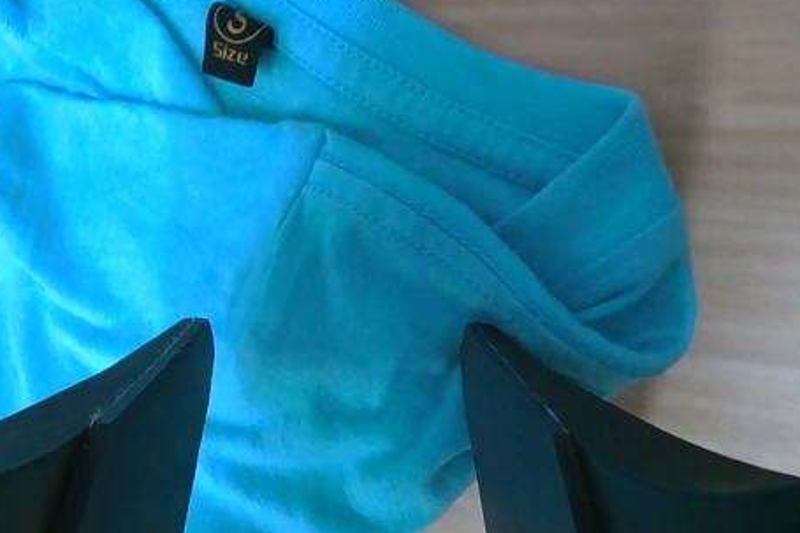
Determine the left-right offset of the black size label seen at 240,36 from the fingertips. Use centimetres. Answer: left 2.1 centimetres
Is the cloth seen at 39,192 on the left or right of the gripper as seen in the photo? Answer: left
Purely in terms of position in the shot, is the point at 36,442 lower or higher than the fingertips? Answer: lower
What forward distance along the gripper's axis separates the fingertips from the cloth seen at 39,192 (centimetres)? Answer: about 5.0 centimetres
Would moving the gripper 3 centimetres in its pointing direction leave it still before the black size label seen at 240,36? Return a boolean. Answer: true
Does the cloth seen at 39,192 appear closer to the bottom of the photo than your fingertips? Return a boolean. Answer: false
